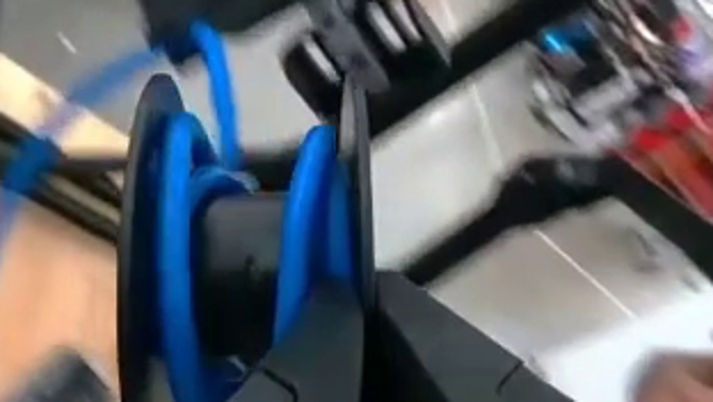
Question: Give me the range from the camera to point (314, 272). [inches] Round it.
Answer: About 4 inches

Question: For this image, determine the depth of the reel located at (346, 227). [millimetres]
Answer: About 109 millimetres

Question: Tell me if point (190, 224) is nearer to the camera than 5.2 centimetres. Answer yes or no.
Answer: No

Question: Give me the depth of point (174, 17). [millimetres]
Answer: About 206 millimetres

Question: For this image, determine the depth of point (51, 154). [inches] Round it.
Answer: About 31 inches

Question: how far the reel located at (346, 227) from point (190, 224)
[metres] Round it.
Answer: About 0.03 metres

